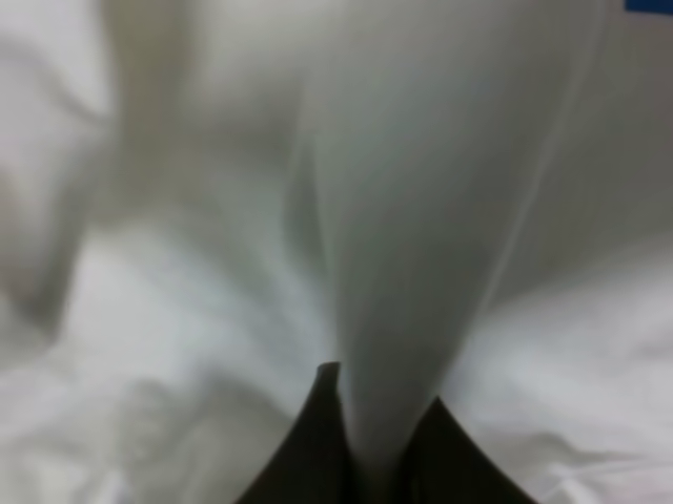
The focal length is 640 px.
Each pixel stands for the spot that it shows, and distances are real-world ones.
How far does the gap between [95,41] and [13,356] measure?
76 millimetres

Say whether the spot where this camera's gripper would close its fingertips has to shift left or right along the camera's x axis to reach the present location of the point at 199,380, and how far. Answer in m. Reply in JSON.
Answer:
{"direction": "left", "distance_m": 0.038}

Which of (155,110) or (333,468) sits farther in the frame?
(155,110)

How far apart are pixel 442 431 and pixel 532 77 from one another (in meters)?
0.071

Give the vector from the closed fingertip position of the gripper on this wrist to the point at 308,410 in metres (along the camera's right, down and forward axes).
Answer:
(-0.009, -0.005, -0.021)

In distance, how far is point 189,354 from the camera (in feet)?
0.497

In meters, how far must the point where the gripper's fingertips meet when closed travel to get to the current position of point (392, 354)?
0.025

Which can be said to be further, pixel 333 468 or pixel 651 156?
pixel 651 156

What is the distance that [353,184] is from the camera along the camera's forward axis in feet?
0.441

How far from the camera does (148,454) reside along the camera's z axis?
0.164m

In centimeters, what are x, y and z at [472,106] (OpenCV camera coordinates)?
(2.6, -3.0, 12.7)

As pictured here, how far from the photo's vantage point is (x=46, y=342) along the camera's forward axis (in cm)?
15.1

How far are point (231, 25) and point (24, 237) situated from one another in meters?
0.065

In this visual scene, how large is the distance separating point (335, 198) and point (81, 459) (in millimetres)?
96

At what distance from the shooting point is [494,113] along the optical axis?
0.128m

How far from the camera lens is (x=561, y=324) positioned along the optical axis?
5.68 inches

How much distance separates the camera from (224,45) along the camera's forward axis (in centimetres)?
12.5

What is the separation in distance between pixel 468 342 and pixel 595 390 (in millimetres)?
32

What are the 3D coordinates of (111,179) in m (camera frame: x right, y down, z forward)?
(-0.049, -0.016, 0.136)

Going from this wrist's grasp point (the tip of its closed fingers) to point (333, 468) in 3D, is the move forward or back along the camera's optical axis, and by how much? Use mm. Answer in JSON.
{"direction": "back", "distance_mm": 33}

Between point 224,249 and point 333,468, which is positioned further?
point 224,249

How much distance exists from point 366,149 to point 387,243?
21 mm

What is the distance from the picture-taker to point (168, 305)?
5.81 inches

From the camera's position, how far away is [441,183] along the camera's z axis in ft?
0.437

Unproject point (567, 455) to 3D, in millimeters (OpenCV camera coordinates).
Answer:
(53, 47, 152)
